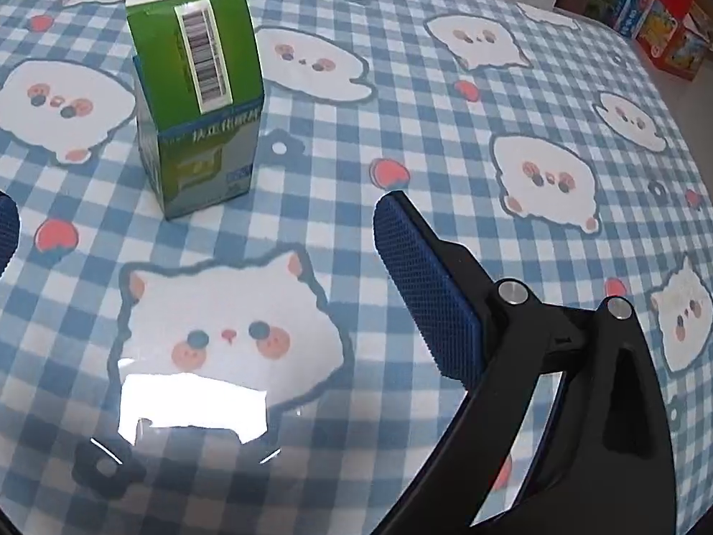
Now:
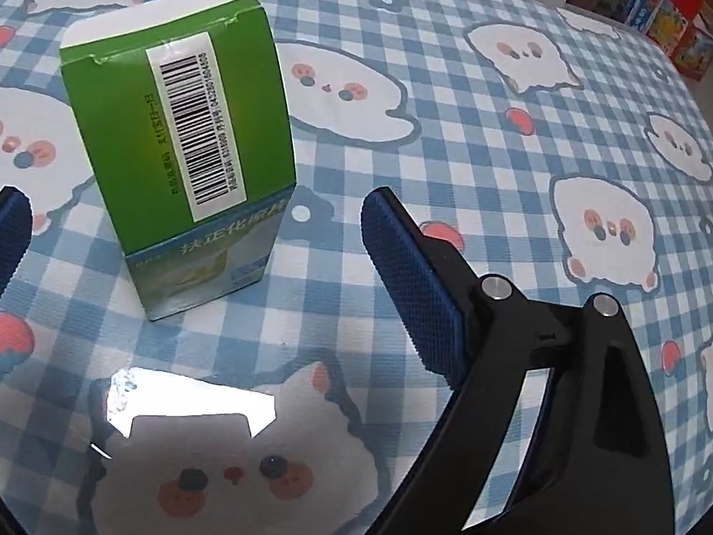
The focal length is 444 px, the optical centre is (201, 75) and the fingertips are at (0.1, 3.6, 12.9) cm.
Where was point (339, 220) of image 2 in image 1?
[309, 154]
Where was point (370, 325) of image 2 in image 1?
[332, 228]
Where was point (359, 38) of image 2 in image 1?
[332, 25]
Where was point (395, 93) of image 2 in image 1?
[358, 66]
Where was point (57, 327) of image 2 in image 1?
[96, 226]
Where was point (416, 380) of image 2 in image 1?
[369, 272]
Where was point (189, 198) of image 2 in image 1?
[198, 96]
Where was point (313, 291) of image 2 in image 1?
[288, 202]
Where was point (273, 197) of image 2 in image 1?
[250, 104]
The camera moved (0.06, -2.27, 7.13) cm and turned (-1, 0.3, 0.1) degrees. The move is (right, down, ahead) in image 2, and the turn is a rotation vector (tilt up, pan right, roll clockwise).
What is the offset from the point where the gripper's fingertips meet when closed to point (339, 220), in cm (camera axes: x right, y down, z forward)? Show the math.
Same point in image 1: (309, 154)
Lens distortion: too large to triangulate
Depth ≈ 18.4 cm
Right of the camera ≈ 6.2 cm
Down from the camera ≈ 6.5 cm
Offset = (right, down, depth) − fingertips = (6.2, 6.5, 18.4) − (0.1, 3.6, 12.9) = (6.1, 2.9, 5.5) cm
If I closed now, would that point be between the fingertips? no
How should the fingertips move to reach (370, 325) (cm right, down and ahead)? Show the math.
Same point in image 1: (332, 228)
Lens distortion: too large to triangulate
Depth ≈ 14.6 cm
Right of the camera ≈ 6.7 cm
Down from the camera ≈ 9.9 cm
Offset = (right, down, depth) − fingertips = (6.7, 9.9, 14.6) − (0.1, 3.6, 12.9) = (6.6, 6.3, 1.7) cm
If I closed now, would that point be between the fingertips? no
